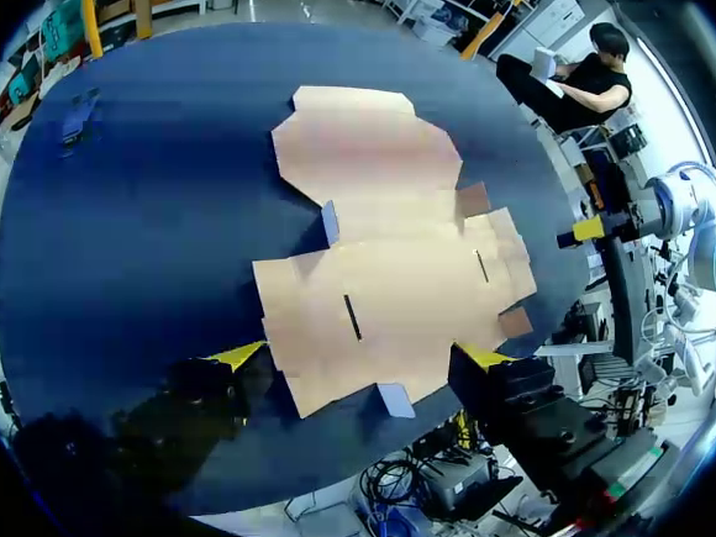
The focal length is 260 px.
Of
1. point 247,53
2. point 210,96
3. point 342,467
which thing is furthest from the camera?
point 247,53

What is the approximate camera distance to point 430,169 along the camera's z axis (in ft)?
1.054

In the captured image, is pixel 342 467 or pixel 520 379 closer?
pixel 520 379

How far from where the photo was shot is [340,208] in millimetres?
262

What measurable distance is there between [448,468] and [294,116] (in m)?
1.196

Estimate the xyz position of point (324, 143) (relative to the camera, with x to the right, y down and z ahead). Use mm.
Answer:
(-39, -141, 271)

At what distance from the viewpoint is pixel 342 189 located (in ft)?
0.877

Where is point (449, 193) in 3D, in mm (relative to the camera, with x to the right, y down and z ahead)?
(124, -100, 325)

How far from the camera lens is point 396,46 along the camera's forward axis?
0.394 meters

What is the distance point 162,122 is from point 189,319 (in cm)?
23.0

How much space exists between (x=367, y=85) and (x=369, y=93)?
24 millimetres

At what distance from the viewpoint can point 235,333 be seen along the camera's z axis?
0.202 m

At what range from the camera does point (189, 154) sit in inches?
8.45

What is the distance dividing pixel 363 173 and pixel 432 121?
18.4cm

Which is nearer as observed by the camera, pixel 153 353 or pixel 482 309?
pixel 153 353

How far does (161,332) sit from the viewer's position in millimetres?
176

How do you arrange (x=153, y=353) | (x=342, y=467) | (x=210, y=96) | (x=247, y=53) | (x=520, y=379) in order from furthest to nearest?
1. (x=247, y=53)
2. (x=210, y=96)
3. (x=342, y=467)
4. (x=153, y=353)
5. (x=520, y=379)

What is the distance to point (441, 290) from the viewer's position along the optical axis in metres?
0.285

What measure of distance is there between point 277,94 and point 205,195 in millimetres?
166

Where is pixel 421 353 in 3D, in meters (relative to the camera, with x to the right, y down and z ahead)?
(0.066, 0.090, 0.259)

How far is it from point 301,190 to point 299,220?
31mm

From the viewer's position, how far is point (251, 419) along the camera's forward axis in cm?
18.9

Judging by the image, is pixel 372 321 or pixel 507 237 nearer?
pixel 372 321
